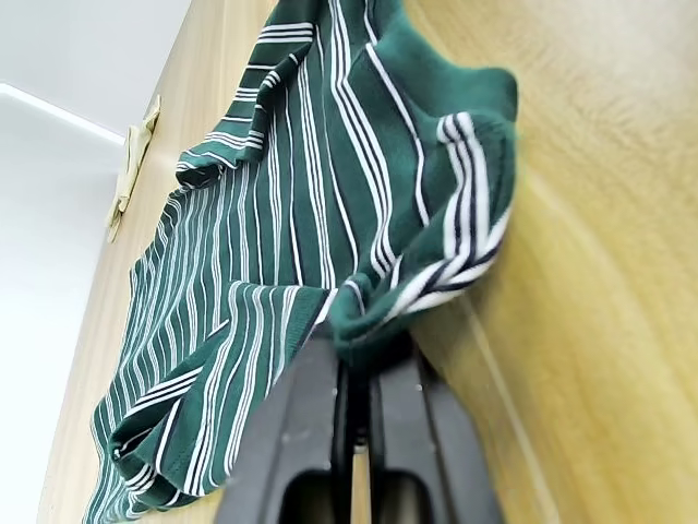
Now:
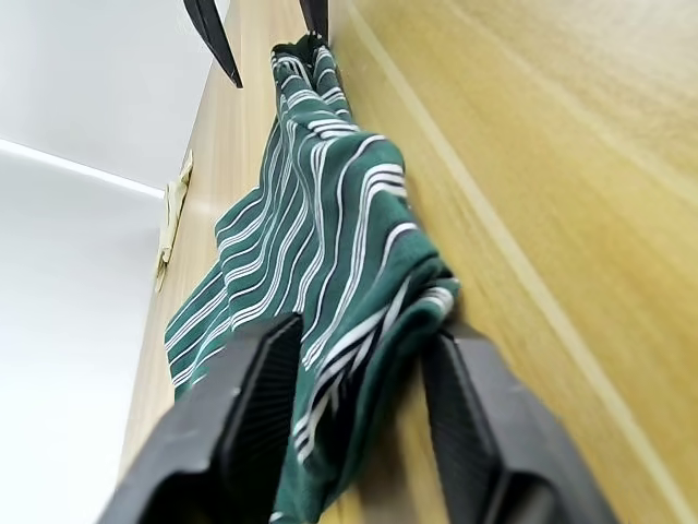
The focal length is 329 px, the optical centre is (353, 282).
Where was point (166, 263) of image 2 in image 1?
[122, 213]
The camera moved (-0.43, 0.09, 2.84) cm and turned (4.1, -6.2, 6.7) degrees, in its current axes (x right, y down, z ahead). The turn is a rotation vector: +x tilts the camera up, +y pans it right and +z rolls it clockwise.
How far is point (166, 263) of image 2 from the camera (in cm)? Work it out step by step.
In image 1: (122, 213)
Lens distortion: small
Corrected for the turn = (122, 213) rotated by (-4.1, 6.2, -6.7) degrees = (169, 264)
Shift in x = 169 - 166 = 3 px, too small to triangulate
Depth ≈ 65.0 cm
